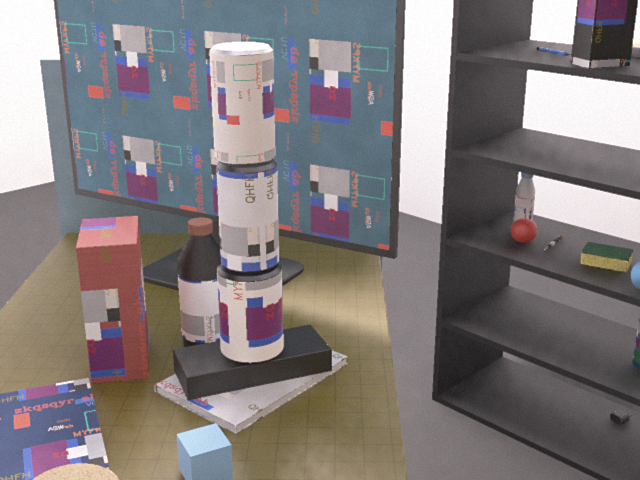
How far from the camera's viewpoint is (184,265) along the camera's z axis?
1031 millimetres

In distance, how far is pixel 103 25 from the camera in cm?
125.7

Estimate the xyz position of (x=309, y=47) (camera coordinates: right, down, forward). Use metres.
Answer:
(-0.014, -0.253, 1.095)

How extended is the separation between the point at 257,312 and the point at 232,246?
8.0cm

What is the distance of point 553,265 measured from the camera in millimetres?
1857

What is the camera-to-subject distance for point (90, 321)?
3.171ft

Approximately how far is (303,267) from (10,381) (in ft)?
1.57

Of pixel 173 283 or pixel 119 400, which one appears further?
pixel 173 283

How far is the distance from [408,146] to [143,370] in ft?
8.52

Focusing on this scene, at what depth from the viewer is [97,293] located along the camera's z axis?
3.136 ft

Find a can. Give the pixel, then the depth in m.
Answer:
(243, 103), 0.856 m

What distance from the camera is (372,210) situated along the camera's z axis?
44.35 inches

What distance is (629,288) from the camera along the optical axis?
5.712ft

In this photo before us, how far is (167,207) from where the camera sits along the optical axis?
131.1cm

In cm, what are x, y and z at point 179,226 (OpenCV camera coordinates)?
(-24.8, -2.4, 147.0)

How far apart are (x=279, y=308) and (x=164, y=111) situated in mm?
445

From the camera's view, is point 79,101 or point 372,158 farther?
point 79,101

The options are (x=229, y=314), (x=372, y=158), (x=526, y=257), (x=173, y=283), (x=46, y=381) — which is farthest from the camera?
(x=526, y=257)
